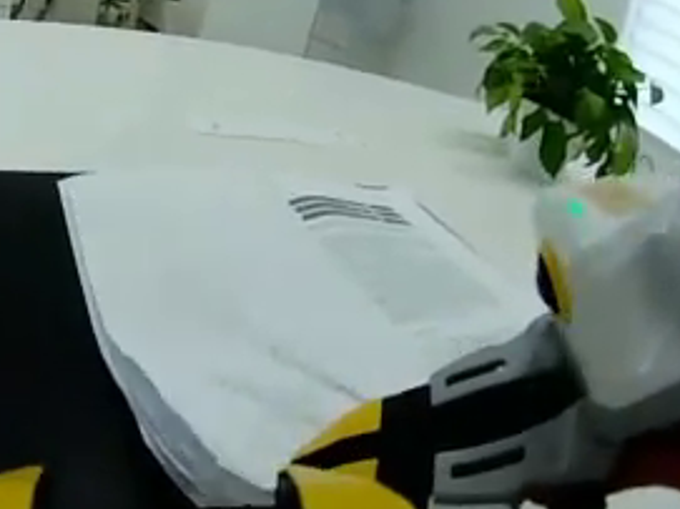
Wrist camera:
How far does the camera sit from point <209, 114>?
a: 62 cm
b: 39 cm
c: 98 cm
-> a
need distance point <101, 134> to point <600, 357>
a: 47 cm
b: 30 cm
c: 20 cm
-> a
I'd like the distance from the camera to point <543, 18>.
a: 254 cm
b: 417 cm
c: 687 cm
-> a
What's the range from the camera to point <174, 427>?
a: 22 cm
b: 36 cm
c: 60 cm
d: 99 cm
-> a
I'd like the distance from the camera to point <304, 382>.
a: 27 cm
b: 47 cm
-> a
Estimate the distance that separates point <104, 259> and point <304, 382>.
a: 14 cm
b: 9 cm
c: 6 cm
-> a
How much farther into the scene does point <104, 259> lie than point <600, 357>?
a: 58 cm
b: 17 cm
c: 31 cm
-> b
